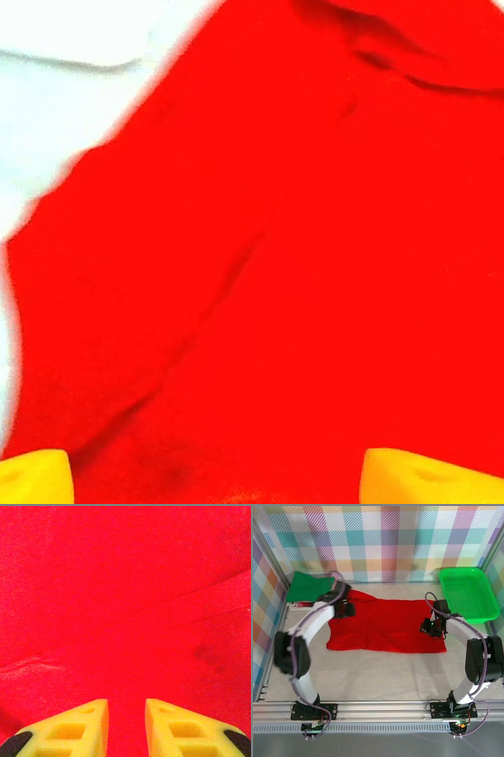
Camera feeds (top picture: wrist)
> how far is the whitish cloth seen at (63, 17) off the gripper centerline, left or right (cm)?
left: 6.7 cm
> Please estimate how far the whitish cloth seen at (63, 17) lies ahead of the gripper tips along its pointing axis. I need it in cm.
19.0 cm
